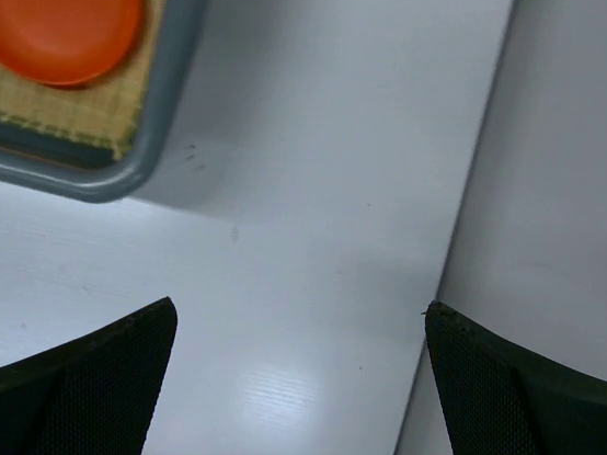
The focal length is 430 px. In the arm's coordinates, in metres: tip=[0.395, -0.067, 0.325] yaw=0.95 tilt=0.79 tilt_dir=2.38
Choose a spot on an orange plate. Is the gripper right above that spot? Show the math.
Orange plate: pixel (59, 38)
Where the gripper would land: (270, 243)
Gap right in the image ≈ -0.191 m
Gap up in the image ≈ 0.189 m
Image right, in the arm's axes = (cos(yaw), sin(yaw)) = (cos(0.95), sin(0.95)) = (0.582, 0.813)
Image up, in the arm's axes = (-sin(yaw), cos(yaw)) = (-0.813, 0.582)
Move = gap right · image right + gap up · image up = -0.191 · (0.582, 0.813) + 0.189 · (-0.813, 0.582) = (-0.265, -0.045) m
New position = tip + move = (0.395, -0.067) + (-0.265, -0.045) = (0.130, -0.112) m
Distance to move = √((-0.265)² + (-0.045)²) = 0.269 m
Lined up (within 0.02 m)? 0.269 ≥ 0.02, so no
